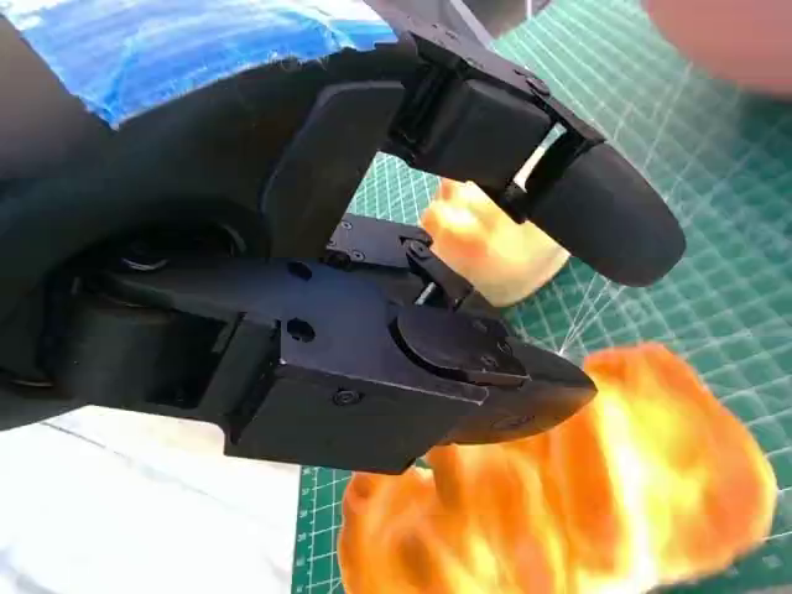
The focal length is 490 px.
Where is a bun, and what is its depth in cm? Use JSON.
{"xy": [495, 246], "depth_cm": 20.4}
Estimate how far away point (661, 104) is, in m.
0.252
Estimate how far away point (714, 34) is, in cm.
17.3
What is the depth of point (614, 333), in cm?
18.5
